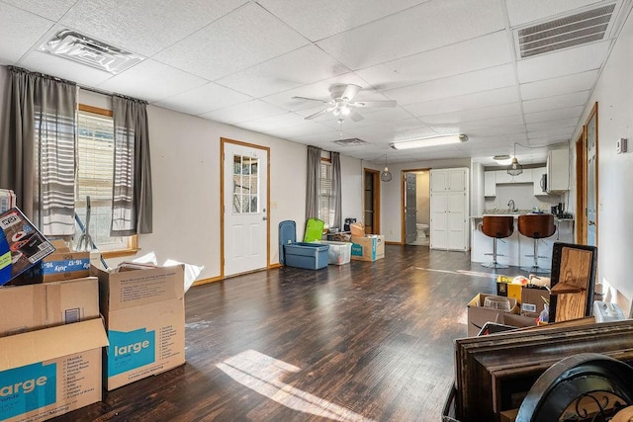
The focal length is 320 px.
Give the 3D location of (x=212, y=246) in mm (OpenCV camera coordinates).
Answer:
(-1579, 539, 4801)

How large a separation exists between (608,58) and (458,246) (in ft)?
19.5

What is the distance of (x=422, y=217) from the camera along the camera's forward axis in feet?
34.3

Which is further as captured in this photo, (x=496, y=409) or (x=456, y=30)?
(x=456, y=30)

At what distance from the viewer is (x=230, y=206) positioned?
5.11m

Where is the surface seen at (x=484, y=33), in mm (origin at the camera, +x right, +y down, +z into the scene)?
(1235, -1312, 2338)

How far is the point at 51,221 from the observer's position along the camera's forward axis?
10.2ft

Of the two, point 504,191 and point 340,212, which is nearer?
point 340,212

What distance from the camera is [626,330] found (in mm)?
979

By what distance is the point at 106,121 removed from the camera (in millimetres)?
3654

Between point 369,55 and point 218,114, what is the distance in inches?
99.4

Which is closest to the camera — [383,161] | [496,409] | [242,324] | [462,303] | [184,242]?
[496,409]

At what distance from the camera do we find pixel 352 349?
253 cm

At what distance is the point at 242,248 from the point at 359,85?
3.23m

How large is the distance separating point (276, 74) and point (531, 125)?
4217mm

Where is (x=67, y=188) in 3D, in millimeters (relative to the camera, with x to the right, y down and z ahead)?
(-2518, -230, 3211)

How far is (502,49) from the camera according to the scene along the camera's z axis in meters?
2.60

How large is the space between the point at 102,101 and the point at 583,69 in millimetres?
4977

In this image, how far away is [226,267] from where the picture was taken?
5004 millimetres

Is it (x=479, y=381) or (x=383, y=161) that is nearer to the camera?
(x=479, y=381)

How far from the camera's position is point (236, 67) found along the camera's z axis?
2936mm

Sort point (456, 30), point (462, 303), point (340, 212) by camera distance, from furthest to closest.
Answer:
point (340, 212)
point (462, 303)
point (456, 30)

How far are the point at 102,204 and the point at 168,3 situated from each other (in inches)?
101
